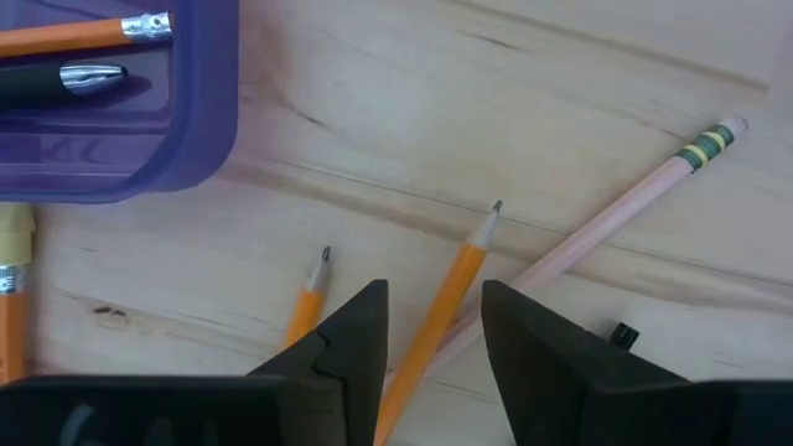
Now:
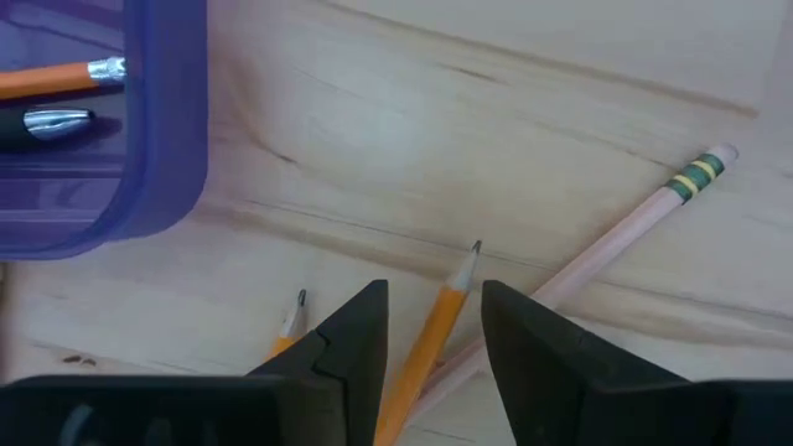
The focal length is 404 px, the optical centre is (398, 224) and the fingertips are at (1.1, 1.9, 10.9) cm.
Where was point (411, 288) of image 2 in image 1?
[432, 247]
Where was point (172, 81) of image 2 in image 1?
[211, 39]
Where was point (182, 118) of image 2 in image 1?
[217, 76]
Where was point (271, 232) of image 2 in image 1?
[296, 191]
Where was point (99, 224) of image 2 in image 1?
[134, 179]
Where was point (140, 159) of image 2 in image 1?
[184, 117]
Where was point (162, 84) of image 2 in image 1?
[203, 41]
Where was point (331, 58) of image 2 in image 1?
[358, 23]
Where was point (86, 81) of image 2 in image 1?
[120, 37]
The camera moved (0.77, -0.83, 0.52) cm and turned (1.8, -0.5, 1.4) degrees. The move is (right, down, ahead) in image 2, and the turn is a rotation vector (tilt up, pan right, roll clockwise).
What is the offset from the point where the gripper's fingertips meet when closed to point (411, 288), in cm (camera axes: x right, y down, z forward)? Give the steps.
Same point in image 1: (432, 247)
Lens distortion: small
Corrected for the turn = (432, 247) rotated by (-1.8, 0.5, -1.4) degrees = (436, 259)
Parallax in y = 259 - 288 = -29 px
Pixels from centre = 259 - 224 = 35 px
Depth = (focal length * move down - pixels from centre * move ahead) / parallax = (404 * (-0.83) - 35 * 0.52) / (-29) = (-335.32 - 18.2) / (-29) = -353.52 / (-29) = 12.2 cm
Right of the camera = (x - centre x) * depth / focal length = (411 - 398) * 12.2 / 404 = 0.4 cm
Down from the camera = (y - centre y) * depth / focal length = (288 - 224) * 12.2 / 404 = 1.9 cm
Offset = (right, down, depth) - fingertips = (0.4, 1.9, 12.2) - (1.1, 1.9, 10.9) = (-0.7, 0.0, 1.3) cm
Between the fingers? maybe
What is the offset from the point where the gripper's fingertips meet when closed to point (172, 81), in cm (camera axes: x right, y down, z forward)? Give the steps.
Same point in image 1: (211, 39)
Lens distortion: small
Corrected for the turn = (211, 39) rotated by (-1.8, 0.5, -1.4) degrees = (214, 59)
Parallax in x = 214 - 172 = 42 px
Pixels from centre = 214 - 398 = -184 px
Depth = (focal length * move right - pixels from centre * move ahead) / parallax = (404 * 0.77 - (-184) * 0.52) / 42 = (311.08 - (-95.68)) / 42 = 406.76 / 42 = 9.7 cm
Right of the camera = (x - centre x) * depth / focal length = (172 - 398) * 9.7 / 404 = -5.4 cm
Down from the camera = (y - centre y) * depth / focal length = (81 - 224) * 9.7 / 404 = -3.4 cm
Offset = (right, down, depth) - fingertips = (-5.4, -3.4, 9.7) - (1.1, 1.9, 10.9) = (-6.5, -5.3, -1.2) cm
Between the fingers? no
